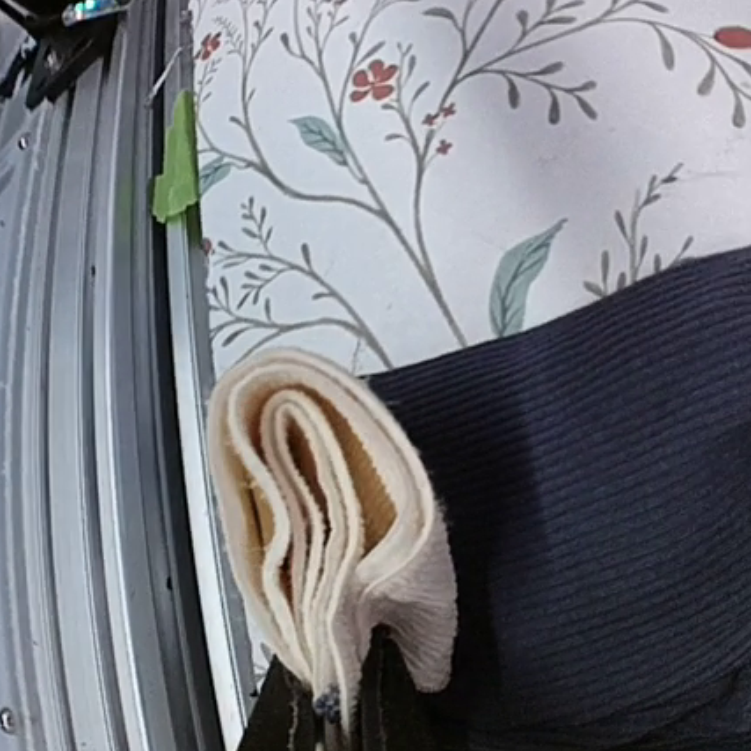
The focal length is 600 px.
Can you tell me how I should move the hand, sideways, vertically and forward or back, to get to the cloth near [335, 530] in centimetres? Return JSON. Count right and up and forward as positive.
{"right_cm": -0.1, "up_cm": 3.1, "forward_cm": 0.1}

